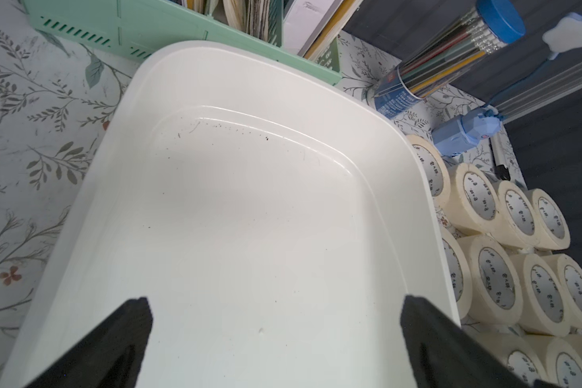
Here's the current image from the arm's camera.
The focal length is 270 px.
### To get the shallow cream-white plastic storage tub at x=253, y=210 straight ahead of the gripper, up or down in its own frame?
down

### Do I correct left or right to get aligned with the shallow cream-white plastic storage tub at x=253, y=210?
left

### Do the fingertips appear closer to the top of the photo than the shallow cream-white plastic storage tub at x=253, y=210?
no

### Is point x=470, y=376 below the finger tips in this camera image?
yes

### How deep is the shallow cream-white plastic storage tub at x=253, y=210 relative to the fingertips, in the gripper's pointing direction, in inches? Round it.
7

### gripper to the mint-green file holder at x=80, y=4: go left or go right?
left

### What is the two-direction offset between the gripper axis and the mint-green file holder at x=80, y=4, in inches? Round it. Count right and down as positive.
[-7, -4]

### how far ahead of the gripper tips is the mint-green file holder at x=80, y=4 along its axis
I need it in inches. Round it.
9

